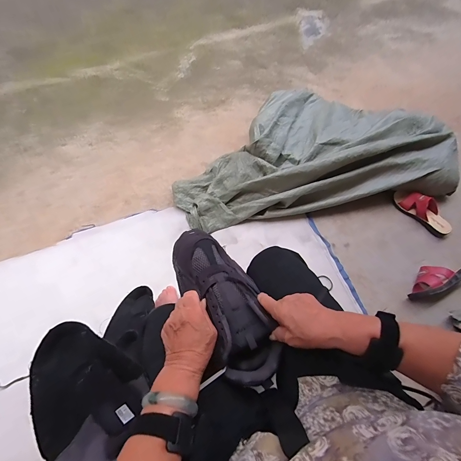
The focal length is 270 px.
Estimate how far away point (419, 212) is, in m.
1.000
